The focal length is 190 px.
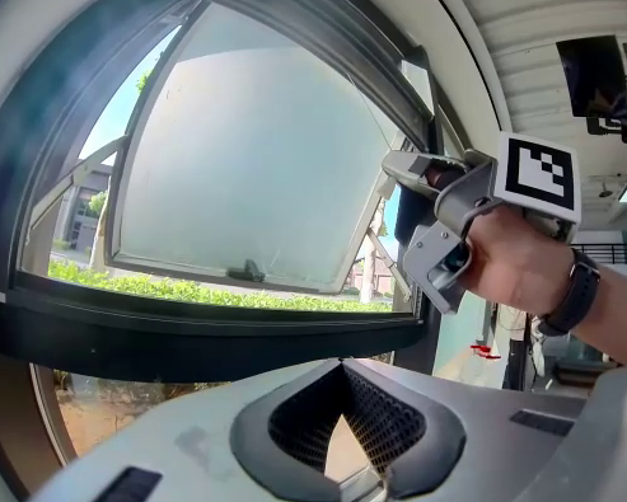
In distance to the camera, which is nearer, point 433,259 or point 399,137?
point 433,259

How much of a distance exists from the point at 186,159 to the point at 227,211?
0.570ft

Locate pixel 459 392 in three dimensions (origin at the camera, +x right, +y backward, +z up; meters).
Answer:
(0.055, -0.050, -0.054)

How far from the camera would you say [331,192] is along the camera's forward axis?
65.8 cm

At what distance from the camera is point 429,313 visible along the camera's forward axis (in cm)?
49.8

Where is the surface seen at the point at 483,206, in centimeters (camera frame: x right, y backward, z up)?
(11.1, -9.8, 3.2)

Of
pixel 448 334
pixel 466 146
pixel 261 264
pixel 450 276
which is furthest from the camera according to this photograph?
pixel 466 146

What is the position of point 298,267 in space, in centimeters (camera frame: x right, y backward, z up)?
(-5.5, -68.5, -5.9)

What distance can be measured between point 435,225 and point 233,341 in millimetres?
263

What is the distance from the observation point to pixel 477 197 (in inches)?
3.99

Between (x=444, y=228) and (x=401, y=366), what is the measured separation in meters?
0.607

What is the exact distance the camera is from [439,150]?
1.948 feet

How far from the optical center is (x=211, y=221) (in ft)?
1.668

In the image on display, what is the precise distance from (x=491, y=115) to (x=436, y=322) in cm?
170.5

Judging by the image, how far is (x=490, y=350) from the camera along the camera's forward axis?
767 mm

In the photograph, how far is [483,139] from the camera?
3.982 feet

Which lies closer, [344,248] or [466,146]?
[344,248]

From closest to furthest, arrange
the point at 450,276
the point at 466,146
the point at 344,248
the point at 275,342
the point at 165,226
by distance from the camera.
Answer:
the point at 450,276
the point at 275,342
the point at 165,226
the point at 344,248
the point at 466,146

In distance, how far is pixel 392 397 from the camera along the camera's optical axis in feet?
0.188

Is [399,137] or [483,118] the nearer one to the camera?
[399,137]

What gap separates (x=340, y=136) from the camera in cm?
60.4

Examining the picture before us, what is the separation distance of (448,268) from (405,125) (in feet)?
2.366

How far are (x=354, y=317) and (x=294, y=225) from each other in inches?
14.68
